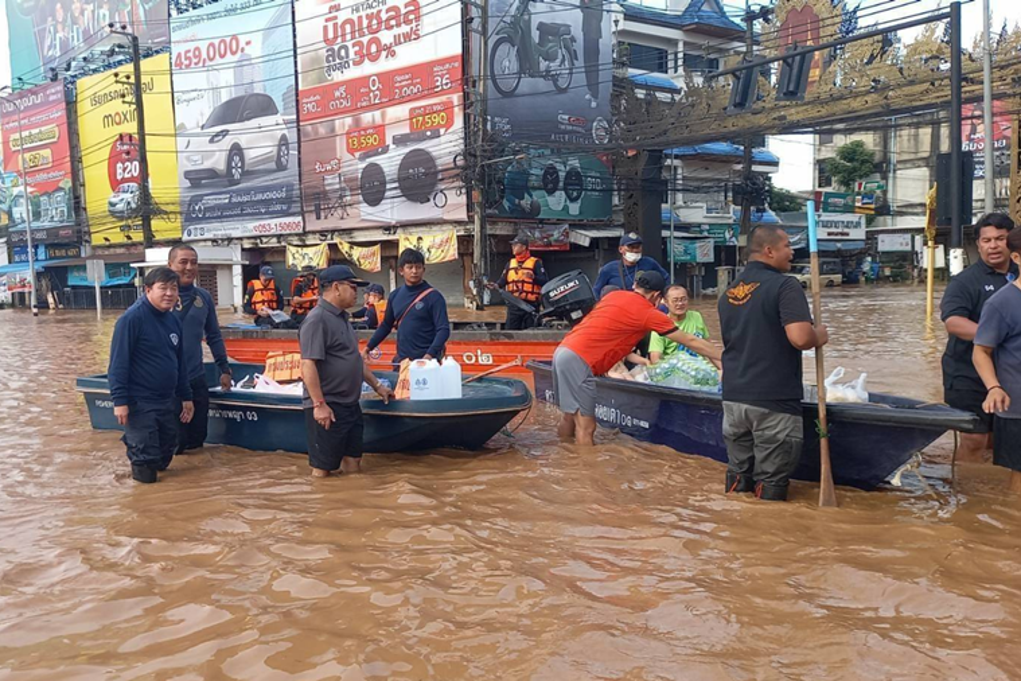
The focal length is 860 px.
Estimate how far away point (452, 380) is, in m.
6.863
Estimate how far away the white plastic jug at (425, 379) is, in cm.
682.8
